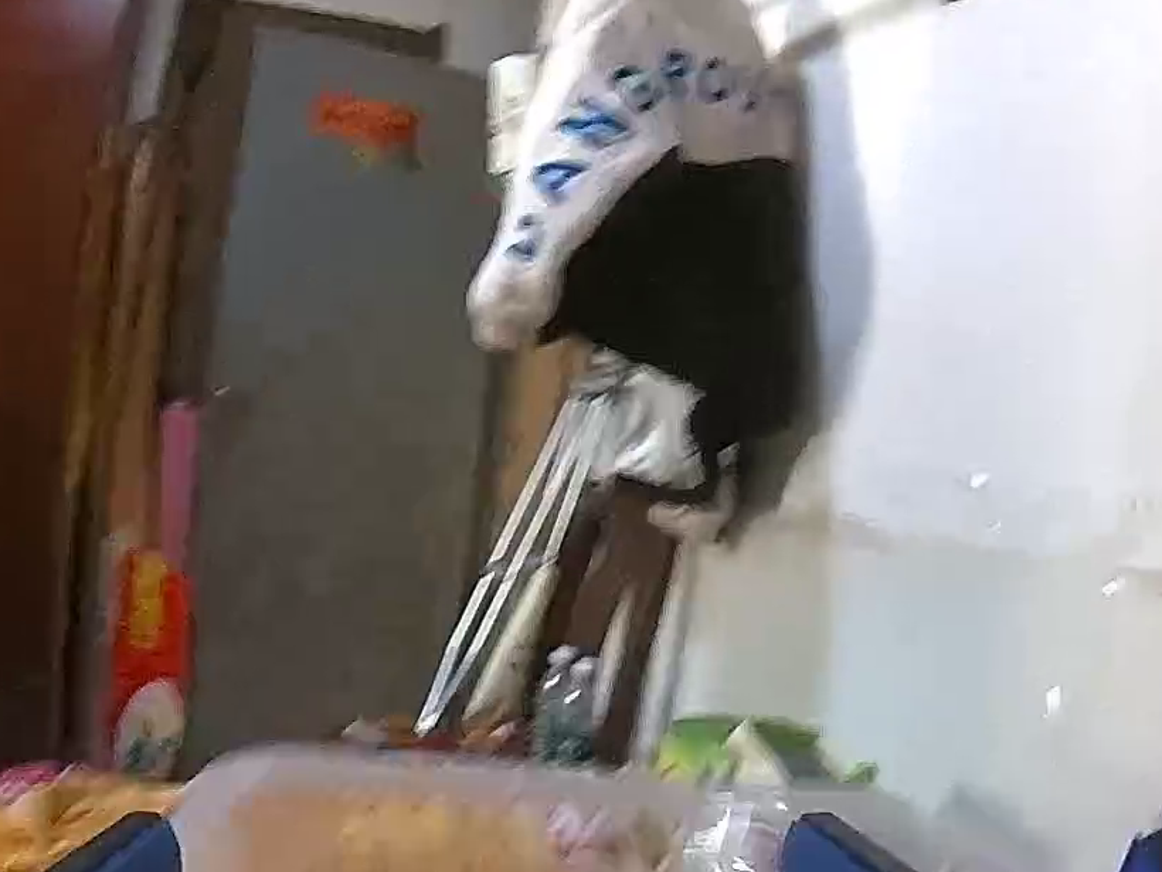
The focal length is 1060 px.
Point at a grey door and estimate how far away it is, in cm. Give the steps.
Position in the image: (325, 373)
Endpoints: (211, 395), (485, 421)
Apparent size = √((485 − 211)² + (421 − 395)²) = 275 px
True size ≈ 71.8 cm
Depth = focal length × true size ÷ apparent size = 1060 × 71.8 ÷ 275 = 276.8 cm
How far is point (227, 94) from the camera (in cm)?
250.3
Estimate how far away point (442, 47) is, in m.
2.70
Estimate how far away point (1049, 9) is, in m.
0.91
